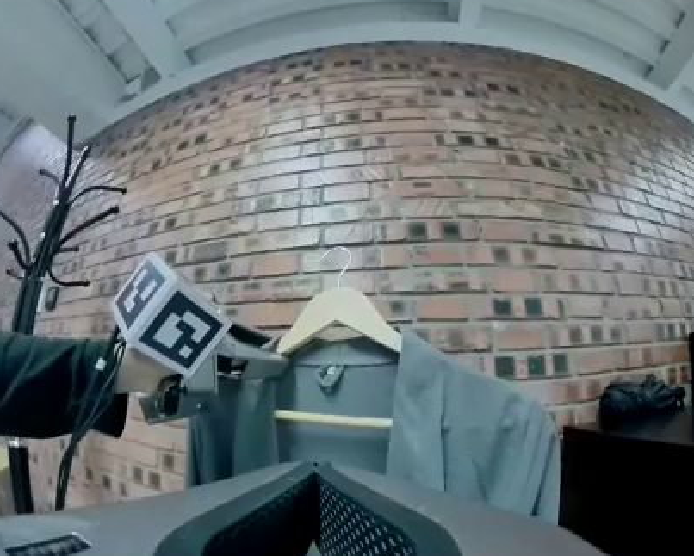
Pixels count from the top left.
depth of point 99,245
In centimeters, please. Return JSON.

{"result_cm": 75.0}

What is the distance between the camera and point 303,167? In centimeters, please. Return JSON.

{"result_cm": 73.9}

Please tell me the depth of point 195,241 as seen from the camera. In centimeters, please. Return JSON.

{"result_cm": 68.5}

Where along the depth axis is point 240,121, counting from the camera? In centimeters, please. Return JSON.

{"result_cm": 86.7}

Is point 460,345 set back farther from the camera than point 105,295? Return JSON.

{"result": false}

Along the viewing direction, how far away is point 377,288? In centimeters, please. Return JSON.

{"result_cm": 58.5}

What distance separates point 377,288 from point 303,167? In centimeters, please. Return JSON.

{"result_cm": 42.3}

